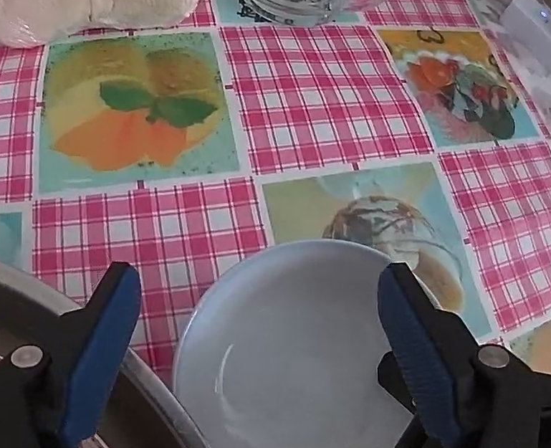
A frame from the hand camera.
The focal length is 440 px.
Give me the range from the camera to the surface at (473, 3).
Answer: Approximately 36.3 centimeters.
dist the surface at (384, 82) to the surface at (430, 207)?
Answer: 9.8 centimeters
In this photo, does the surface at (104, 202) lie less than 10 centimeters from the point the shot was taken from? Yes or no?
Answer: No
